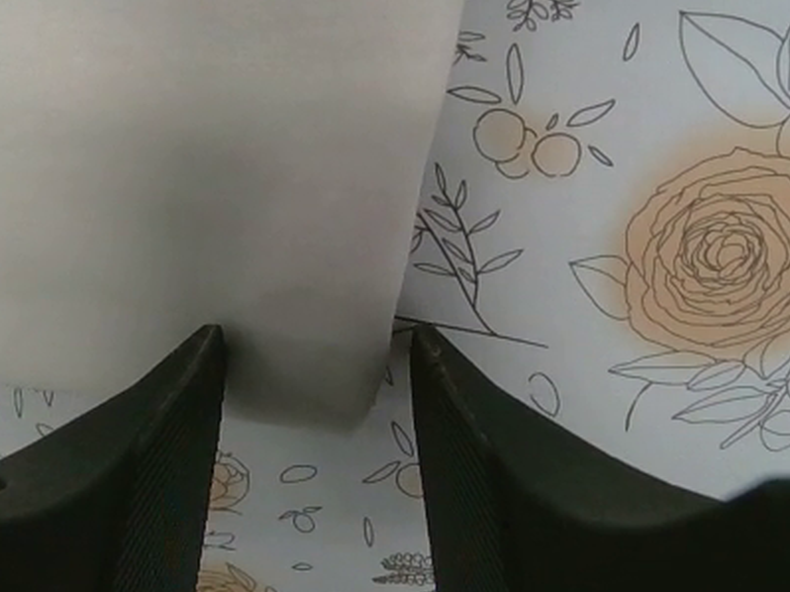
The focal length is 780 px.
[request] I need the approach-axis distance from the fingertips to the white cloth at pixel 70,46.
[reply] about 0.025 metres
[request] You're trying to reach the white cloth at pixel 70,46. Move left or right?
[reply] left
